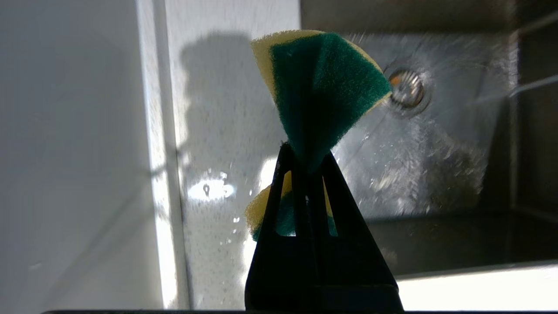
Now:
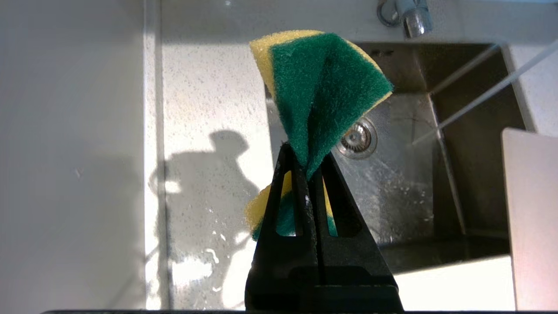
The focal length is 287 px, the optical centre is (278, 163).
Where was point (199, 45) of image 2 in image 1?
out of view
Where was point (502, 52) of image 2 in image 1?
out of view
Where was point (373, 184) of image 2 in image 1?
[418, 147]
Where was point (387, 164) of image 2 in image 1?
[439, 125]
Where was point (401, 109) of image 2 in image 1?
[470, 54]
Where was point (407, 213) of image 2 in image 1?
[451, 182]
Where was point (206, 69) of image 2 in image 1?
[225, 16]
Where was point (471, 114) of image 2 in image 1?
out of view
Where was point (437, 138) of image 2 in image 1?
[507, 96]
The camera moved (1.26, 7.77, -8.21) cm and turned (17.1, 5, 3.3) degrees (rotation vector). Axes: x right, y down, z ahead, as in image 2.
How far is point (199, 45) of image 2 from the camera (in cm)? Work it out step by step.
Match in image 1: out of view, so can't triangulate
Depth by eye ≈ 41.8 cm
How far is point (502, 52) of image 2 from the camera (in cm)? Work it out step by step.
Match in image 1: out of view, so can't triangulate
Depth by eye ≈ 55.7 cm
